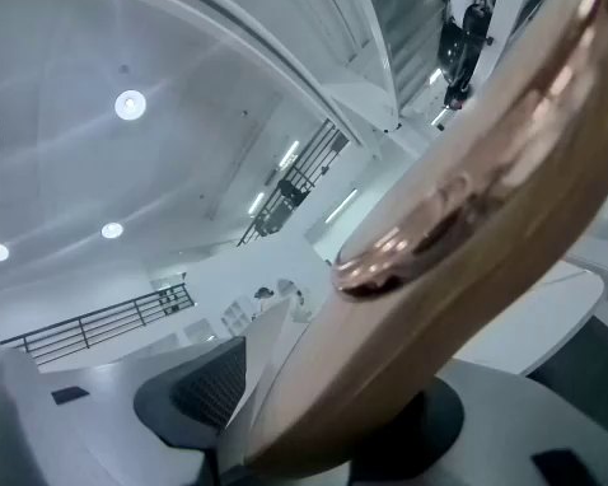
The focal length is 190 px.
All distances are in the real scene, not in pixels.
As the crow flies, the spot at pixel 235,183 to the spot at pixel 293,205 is 3.29 m.
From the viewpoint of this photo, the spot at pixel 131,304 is 3.99 m away.
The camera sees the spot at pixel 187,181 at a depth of 5.45 m.
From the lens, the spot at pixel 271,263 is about 3.37 m away.
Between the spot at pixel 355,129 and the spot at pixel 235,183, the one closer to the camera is the spot at pixel 355,129.
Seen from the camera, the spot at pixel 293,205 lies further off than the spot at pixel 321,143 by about 0.67 m.
